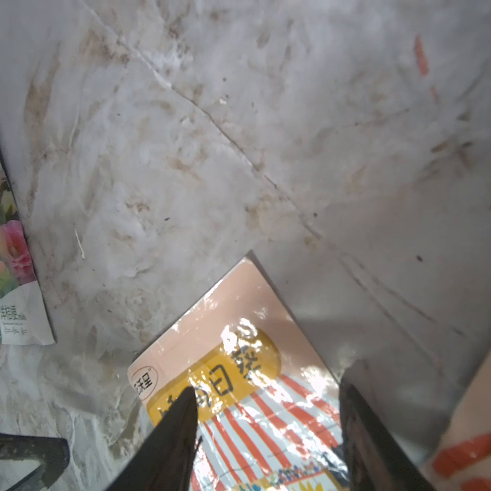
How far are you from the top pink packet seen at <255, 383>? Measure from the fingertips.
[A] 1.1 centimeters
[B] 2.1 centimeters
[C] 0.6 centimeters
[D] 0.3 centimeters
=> [B]
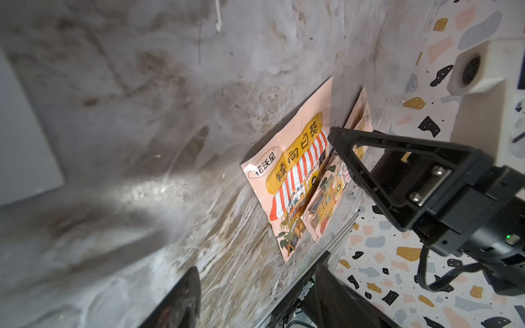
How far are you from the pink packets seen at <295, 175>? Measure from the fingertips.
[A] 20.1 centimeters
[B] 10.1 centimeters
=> [B]
